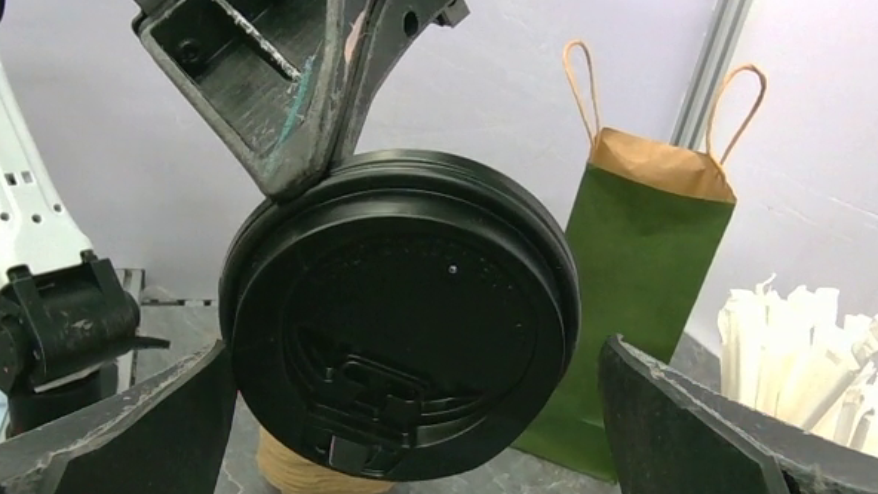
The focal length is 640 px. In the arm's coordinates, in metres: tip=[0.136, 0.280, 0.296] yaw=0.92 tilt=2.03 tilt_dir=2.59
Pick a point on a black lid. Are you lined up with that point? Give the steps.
Black lid: at (401, 288)
Going straight down, the gripper lands at: (415, 356)
Error right in the picture ≈ -0.007 m
Error up in the picture ≈ -0.008 m, after correcting for the viewing angle (in raw pixels, the point is above the landing spot)
Picture right, in the arm's axes = (cos(yaw), sin(yaw)) = (cos(0.92), sin(0.92)) = (0.606, 0.796)
Picture up, in the arm's axes = (-sin(yaw), cos(yaw)) = (-0.796, 0.606)
Move = error right * picture right + error up * picture up = -0.007 * (0.606, 0.796) + (-0.008) * (-0.796, 0.606) = (0.002, -0.010) m
Target = tip + move = (0.136, 0.280) + (0.002, -0.010) = (0.138, 0.270) m
Length of the move = sqrt(0.002^2 + (-0.010)^2) = 0.010 m
Lined up (within 0.02 m)? 0.010 < 0.02, so yes
